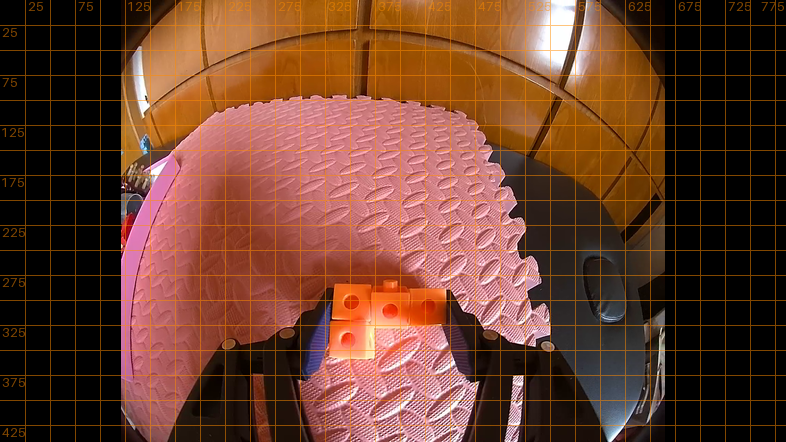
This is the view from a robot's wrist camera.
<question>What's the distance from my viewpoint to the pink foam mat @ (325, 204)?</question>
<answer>around 16.8 cm</answer>
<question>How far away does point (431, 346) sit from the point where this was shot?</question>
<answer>around 11.3 cm</answer>
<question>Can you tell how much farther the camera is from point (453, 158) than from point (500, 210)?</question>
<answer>around 4.0 cm</answer>
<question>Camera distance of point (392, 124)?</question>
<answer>around 26.1 cm</answer>
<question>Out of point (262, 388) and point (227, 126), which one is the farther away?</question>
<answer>point (227, 126)</answer>
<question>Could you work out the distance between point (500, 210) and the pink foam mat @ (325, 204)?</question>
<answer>around 16.7 cm</answer>
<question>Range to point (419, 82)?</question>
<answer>around 29.8 cm</answer>
